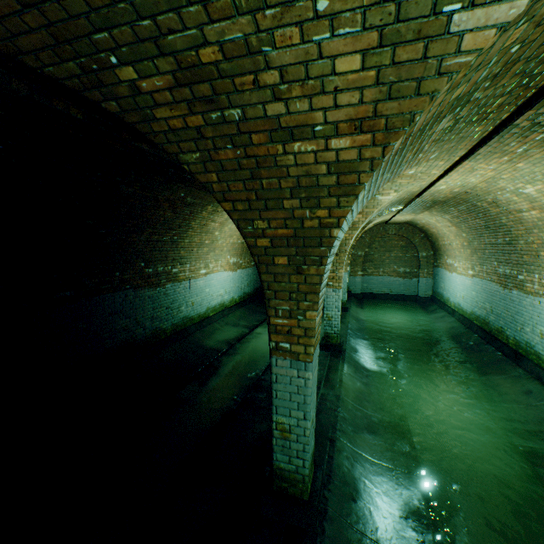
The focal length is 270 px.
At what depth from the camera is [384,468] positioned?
4.06 metres

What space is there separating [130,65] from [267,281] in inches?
77.3

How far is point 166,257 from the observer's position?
7.94 metres

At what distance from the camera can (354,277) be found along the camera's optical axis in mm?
16781

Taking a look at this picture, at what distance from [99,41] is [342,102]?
1514mm

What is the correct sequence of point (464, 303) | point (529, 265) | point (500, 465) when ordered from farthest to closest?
point (464, 303), point (529, 265), point (500, 465)

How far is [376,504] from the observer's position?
3471 millimetres

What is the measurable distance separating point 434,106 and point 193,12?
1541 mm

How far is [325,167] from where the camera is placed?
208 cm

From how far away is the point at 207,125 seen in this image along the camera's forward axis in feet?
6.64

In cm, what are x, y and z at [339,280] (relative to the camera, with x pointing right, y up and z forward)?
(187, -25, 753)

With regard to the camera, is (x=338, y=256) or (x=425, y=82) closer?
(x=425, y=82)

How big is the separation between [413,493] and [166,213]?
7.22m

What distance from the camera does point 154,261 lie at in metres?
7.51

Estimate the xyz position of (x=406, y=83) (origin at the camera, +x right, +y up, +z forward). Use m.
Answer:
(0.78, 1.09, 1.57)

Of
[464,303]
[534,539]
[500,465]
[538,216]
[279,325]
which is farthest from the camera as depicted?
[464,303]

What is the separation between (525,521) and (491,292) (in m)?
6.95

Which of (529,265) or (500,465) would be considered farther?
(529,265)

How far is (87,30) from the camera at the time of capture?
1.58m

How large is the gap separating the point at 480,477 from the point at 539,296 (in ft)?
15.3

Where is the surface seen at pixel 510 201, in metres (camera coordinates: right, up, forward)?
(5.26, 1.55, 6.00)

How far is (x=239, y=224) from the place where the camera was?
103 inches

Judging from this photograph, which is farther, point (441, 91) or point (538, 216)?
point (538, 216)
